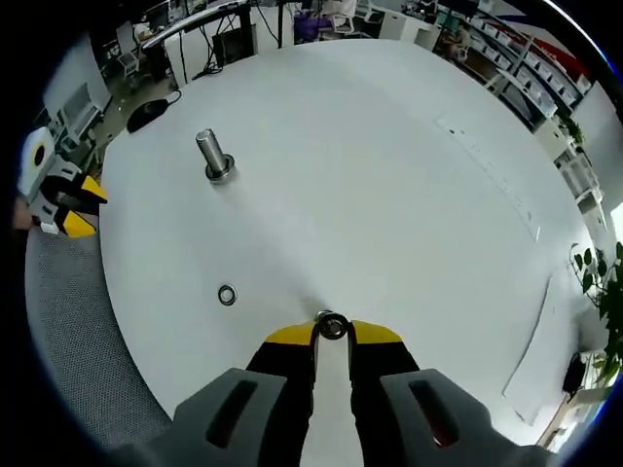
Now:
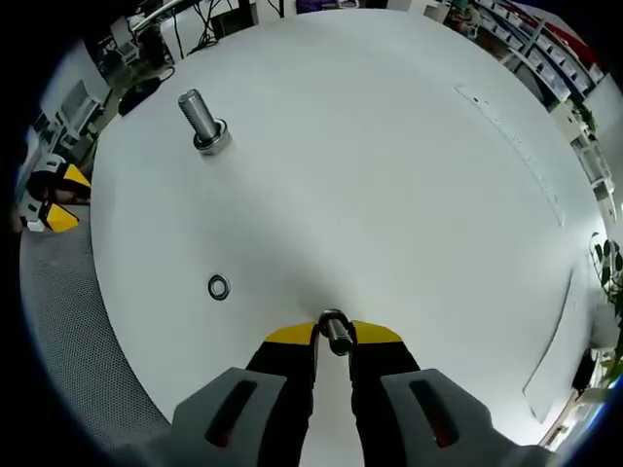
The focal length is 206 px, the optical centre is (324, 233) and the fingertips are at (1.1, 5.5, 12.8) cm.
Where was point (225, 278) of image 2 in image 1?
[233, 287]
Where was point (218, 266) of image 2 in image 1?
[226, 276]
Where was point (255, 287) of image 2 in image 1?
[258, 294]
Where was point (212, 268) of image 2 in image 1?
[220, 279]
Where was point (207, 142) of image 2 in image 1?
[218, 174]
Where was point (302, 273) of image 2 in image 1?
[298, 283]
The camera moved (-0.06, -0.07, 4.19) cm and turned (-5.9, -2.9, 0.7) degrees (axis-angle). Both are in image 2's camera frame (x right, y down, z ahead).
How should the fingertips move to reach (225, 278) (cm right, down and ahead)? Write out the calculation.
Same point in image 1: (233, 287)
Lens distortion: small
Without the rotation = (233, 287) rotated by (5.9, 2.9, -0.7) degrees = (247, 265)
Parallax in x = 247 − 225 = 22 px
Pixels from centre = 247 − 324 = -77 px
Depth = (focal length × move right − pixels from centre × move ahead) ÷ parallax = (206 × (-0.06) − (-77) × 4.19) ÷ 22 = (-12.36 − (-322.63)) ÷ 22 = 310.27 ÷ 22 = 14.1 cm
Right of the camera ≈ -7.5 cm
Down from the camera ≈ 3.4 cm
From the fingertips = (right, down, depth) − fingertips = (-7.5, 3.4, 14.1) − (1.1, 5.5, 12.8) = (-8.6, -2.1, 1.3) cm
Between the fingers? no
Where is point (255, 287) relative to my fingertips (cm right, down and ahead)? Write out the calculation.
Same point in image 1: (258, 294)
Lens distortion: small
Without the rotation = (258, 294) rotated by (5.9, 2.9, -0.7) degrees = (271, 272)
Parallax in x = 271 − 255 = 16 px
Pixels from centre = 271 − 324 = -53 px
Depth = (focal length × move right − pixels from centre × move ahead) ÷ parallax = (206 × (-0.06) − (-53) × 4.19) ÷ 16 = (-12.36 − (-222.07)) ÷ 16 = 209.71 ÷ 16 = 13.1 cm
Right of the camera ≈ -4.7 cm
Down from the camera ≈ 3.7 cm
From the fingertips = (right, down, depth) − fingertips = (-4.7, 3.7, 13.1) − (1.1, 5.5, 12.8) = (-5.8, -1.8, 0.3) cm
Between the fingers? no
